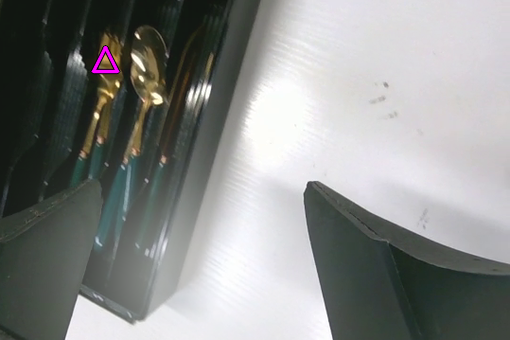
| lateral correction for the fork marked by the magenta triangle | left |
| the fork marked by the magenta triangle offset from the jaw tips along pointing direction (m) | 0.17 |
